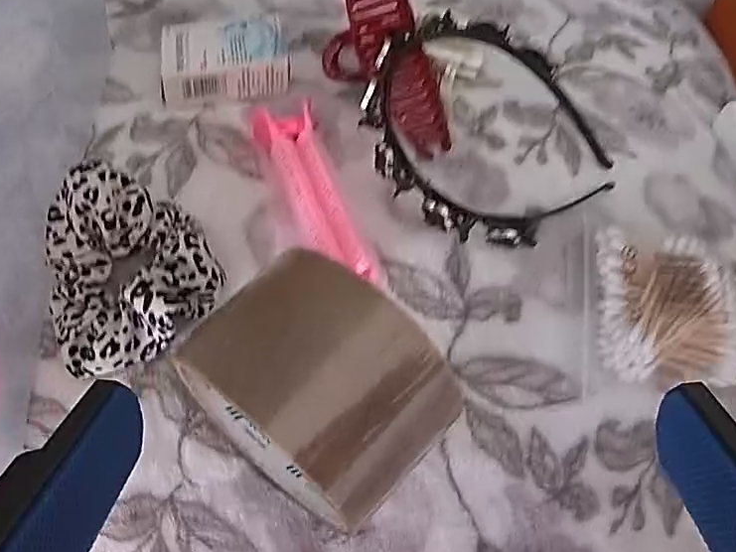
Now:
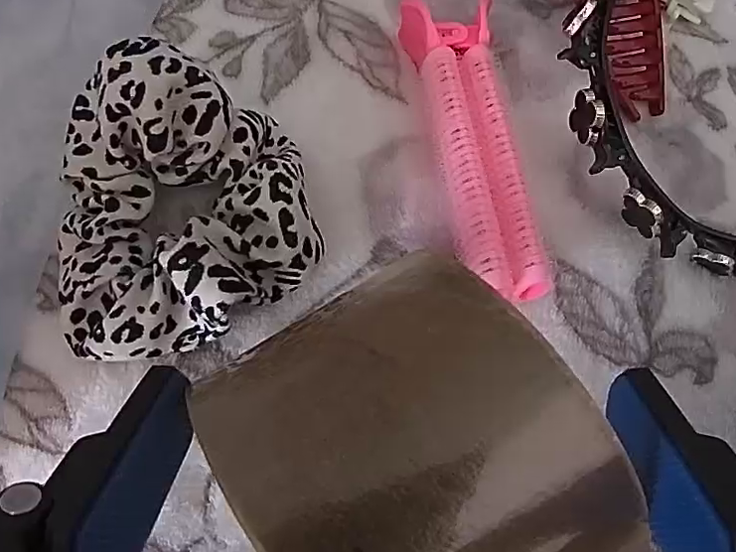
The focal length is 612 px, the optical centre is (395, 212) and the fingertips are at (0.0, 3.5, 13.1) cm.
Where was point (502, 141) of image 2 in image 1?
[328, 188]
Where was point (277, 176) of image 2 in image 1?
[188, 234]
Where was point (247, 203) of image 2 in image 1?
[172, 253]
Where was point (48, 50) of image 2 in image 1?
[13, 182]
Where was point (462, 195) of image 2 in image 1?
[308, 227]
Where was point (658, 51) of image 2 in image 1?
[440, 104]
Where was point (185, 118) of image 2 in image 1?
[124, 208]
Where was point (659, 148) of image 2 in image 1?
[449, 171]
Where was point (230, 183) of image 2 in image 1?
[159, 246]
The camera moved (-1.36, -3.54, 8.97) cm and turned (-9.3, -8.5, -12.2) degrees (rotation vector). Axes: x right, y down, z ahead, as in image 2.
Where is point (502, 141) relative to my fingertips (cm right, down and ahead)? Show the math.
Match in image 1: (328, 188)
Lens distortion: small
Corrected for the turn = (328, 188) rotated by (9.3, 8.5, 12.2) degrees = (436, 84)
Disparity in x = 436 - 502 = -66 px
Pixels from centre = 436 - 395 = 41 px
Depth = (focal length · move right - pixels from centre · move ahead) / disparity = (612 · (-1.36) - 41 · 8.97) / (-66) = (-832.32 - 367.77) / (-66) = -1200.09 / (-66) = 18.2 cm
Right of the camera = (x - centre x) · depth / focal length = (502 - 395) · 18.2 / 612 = 3.2 cm
Down from the camera = (y - centre y) · depth / focal length = (141 - 212) · 18.2 / 612 = -2.1 cm
From the fingertips = (right, down, depth) - fingertips = (3.2, -2.1, 18.2) - (0.0, 3.5, 13.1) = (3.2, -5.6, 5.1) cm
Would closing now pinch that exact spot? no
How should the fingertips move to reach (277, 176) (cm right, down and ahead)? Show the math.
Match in image 1: (188, 234)
Lens distortion: small
Corrected for the turn = (188, 234) rotated by (9.3, 8.5, 12.2) degrees = (293, 102)
Disparity in y = 102 - 176 = -74 px
Pixels from centre = 102 - 212 = -110 px
Depth = (focal length · move down - pixels from centre · move ahead) / disparity = (612 · (-3.54) - (-110) · 8.97) / (-74) = (-2166.48 - (-986.7)) / (-74) = -1179.78 / (-74) = 15.9 cm
Right of the camera = (x - centre x) · depth / focal length = (277 - 395) · 15.9 / 612 = -3.1 cm
Down from the camera = (y - centre y) · depth / focal length = (176 - 212) · 15.9 / 612 = -0.9 cm
From the fingertips = (right, down, depth) - fingertips = (-3.1, -0.9, 15.9) - (0.0, 3.5, 13.1) = (-3.1, -4.4, 2.8) cm
Would closing now pinch that exact spot? no
